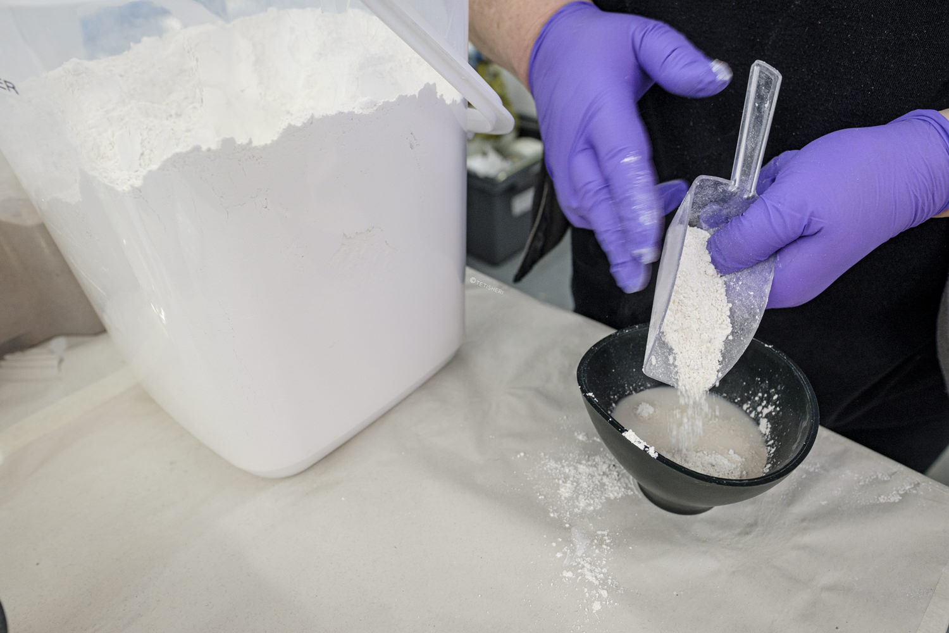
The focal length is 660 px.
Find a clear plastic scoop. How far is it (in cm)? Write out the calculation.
Position in the image: (711, 216)
Endpoints: (677, 384), (765, 66)
Apparent span = sqrt((765 - 677)**2 + (384 - 66)**2) = 330 px
True span ~ 22.4 cm
Distance = focal length * true span / apparent span = 660 * 22.4 / 330 = 44.8 cm
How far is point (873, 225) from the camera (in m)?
0.443
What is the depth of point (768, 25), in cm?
50.0
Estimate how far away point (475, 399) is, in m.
0.551
